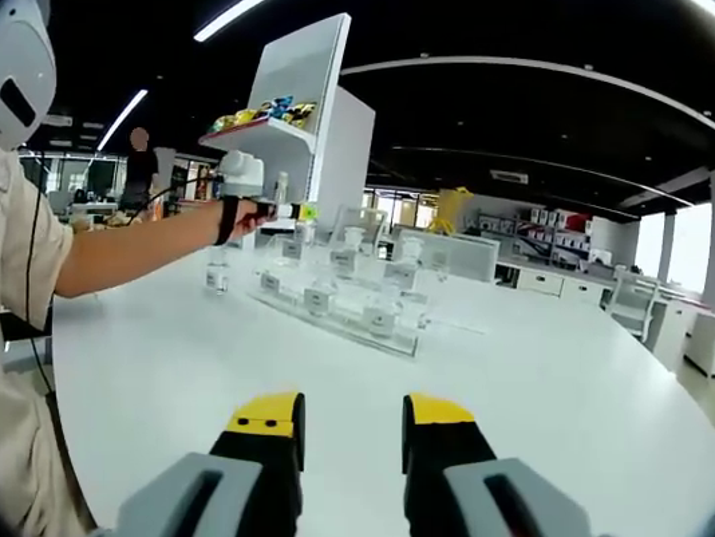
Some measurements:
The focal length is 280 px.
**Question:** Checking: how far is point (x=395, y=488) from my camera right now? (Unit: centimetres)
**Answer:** 15.7

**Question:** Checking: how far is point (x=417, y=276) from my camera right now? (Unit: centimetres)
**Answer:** 42.2

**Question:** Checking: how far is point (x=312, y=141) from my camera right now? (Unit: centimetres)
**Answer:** 120.9

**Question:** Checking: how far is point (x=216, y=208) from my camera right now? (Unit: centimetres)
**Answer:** 40.8

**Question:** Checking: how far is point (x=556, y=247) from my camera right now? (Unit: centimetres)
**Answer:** 448.7

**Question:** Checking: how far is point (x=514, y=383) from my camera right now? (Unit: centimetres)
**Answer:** 31.0

